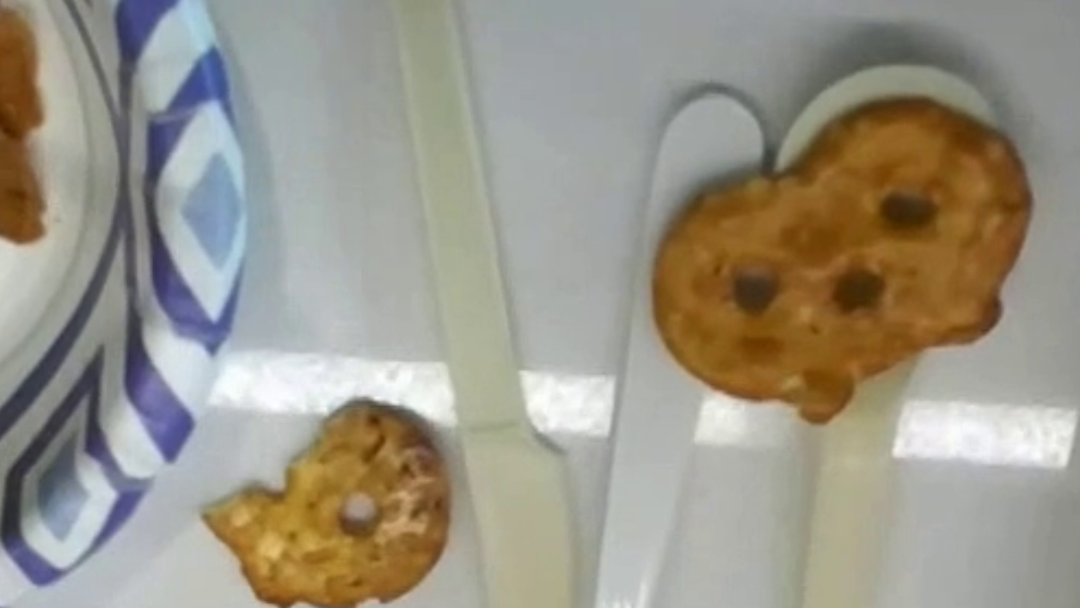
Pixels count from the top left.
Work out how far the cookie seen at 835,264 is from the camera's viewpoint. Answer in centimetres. 25.6
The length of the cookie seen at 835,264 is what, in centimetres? 6.1
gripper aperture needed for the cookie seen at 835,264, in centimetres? 3.6
